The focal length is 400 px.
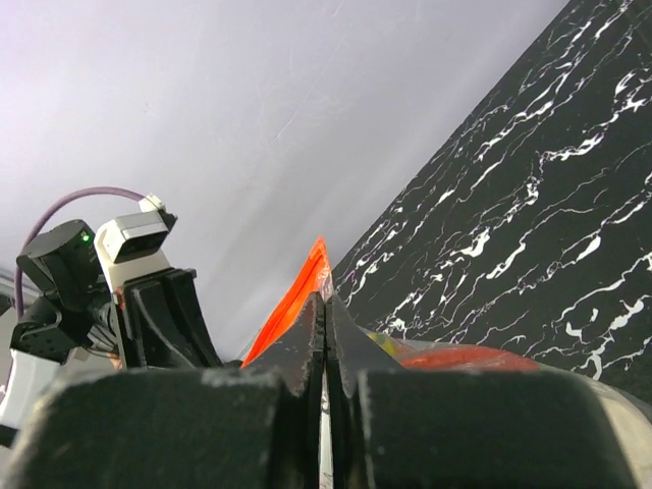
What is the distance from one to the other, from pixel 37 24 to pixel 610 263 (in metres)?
0.765

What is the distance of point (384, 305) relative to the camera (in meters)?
0.558

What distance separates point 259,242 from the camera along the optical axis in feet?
2.573

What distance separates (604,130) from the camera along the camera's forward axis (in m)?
0.397

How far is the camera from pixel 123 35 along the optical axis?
0.579 m

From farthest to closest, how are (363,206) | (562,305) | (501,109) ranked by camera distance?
(363,206) → (501,109) → (562,305)

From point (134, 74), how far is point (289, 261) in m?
0.419

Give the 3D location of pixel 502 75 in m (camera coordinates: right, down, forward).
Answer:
(0.263, -0.263, 0.602)

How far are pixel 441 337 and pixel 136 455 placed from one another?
44.1 cm

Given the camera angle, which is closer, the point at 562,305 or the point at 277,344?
the point at 277,344

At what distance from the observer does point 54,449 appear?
30mm

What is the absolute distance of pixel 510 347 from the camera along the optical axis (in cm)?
36.3

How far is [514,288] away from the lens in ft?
1.288

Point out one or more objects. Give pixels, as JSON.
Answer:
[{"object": "orange strip", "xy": [295, 295]}]

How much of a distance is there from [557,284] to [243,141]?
522 mm

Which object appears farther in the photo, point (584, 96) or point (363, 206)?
point (363, 206)

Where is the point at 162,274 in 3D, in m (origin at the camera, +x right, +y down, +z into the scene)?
(-0.151, 0.023, 0.358)

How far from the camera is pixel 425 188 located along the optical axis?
0.624m
